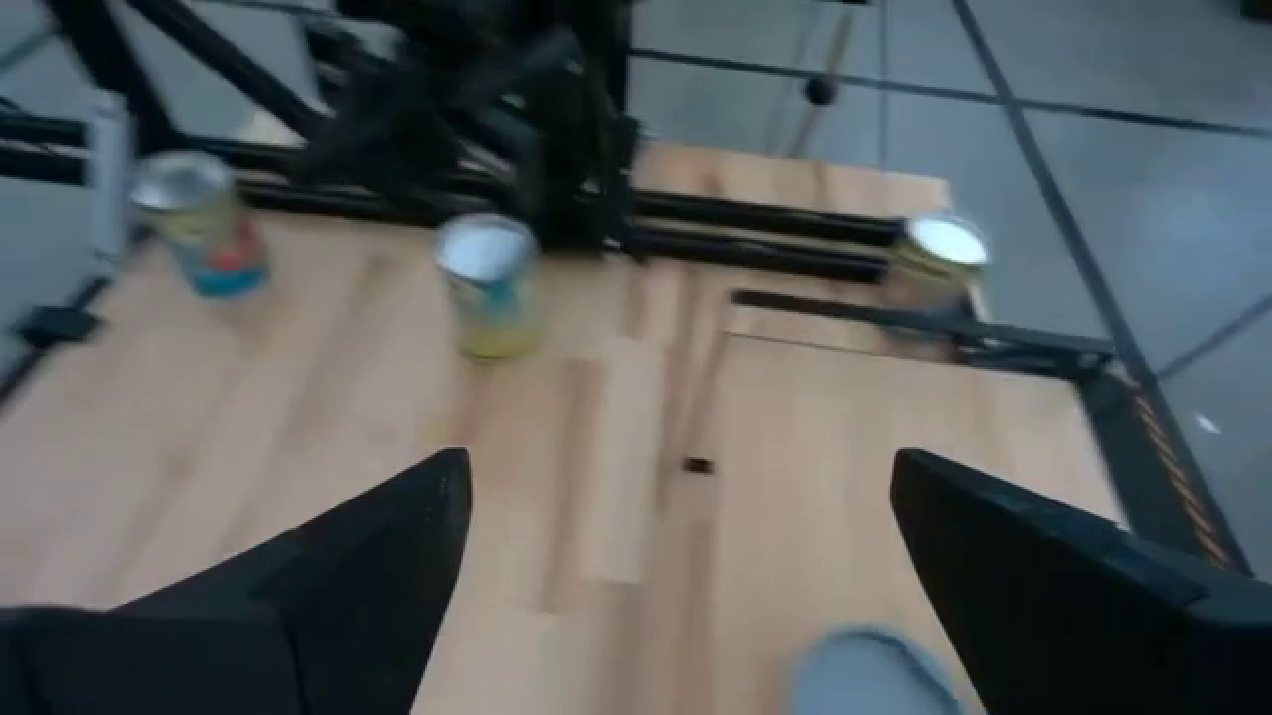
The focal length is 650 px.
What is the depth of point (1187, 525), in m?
1.40
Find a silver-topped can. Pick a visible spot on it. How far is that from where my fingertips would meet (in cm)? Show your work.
Where the fingertips would meet: pixel (695, 471), depth ≈ 10.9 cm
Silver-topped can: pixel (939, 265), depth ≈ 48.8 cm
Ahead = object depth - fingertip depth = 48.8 - 10.9 = 37.9 cm
Right of the fingertips ≈ 22.1 cm
Down from the fingertips ≈ -9.2 cm
Straight-line distance = √(ahead² + right² + down²) = √(37.9² + 22.1² + (-9.2)²) = 44.8 cm
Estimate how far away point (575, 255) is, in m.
0.59
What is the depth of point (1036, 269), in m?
1.90
